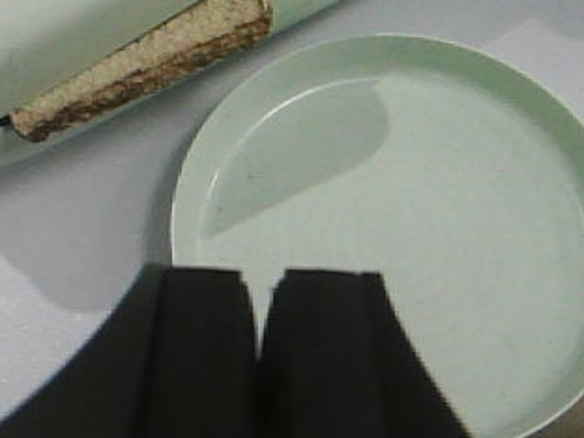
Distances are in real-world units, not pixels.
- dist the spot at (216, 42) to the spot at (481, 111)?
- Just about 5.2 inches.
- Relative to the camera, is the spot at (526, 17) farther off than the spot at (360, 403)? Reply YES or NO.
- YES
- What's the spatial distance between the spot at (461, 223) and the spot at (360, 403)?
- About 12.2 inches apart.
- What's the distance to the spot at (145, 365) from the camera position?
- Roughly 3.6 inches from the viewpoint.
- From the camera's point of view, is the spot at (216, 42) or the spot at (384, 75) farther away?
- The spot at (384, 75) is more distant.
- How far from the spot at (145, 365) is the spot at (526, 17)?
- Straight line: 15.4 inches.
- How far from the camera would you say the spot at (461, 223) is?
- I'd say 15.3 inches.
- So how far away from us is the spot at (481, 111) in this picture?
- It's about 16.2 inches away.
